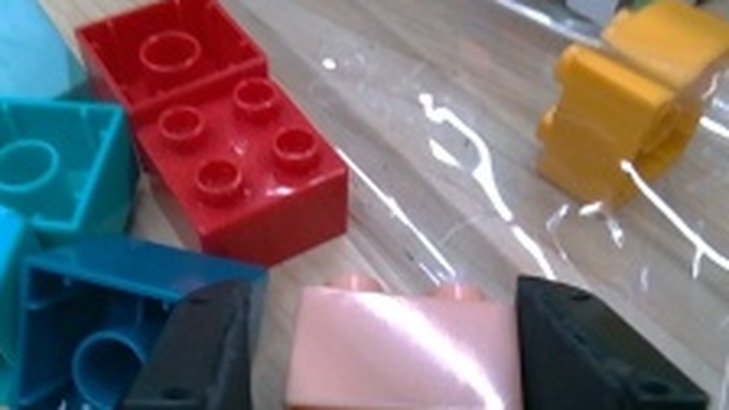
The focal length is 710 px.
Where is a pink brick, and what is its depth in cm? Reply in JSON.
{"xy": [405, 388], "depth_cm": 8.3}
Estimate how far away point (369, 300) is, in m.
0.092
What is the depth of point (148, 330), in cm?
9.5
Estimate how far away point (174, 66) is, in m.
0.147
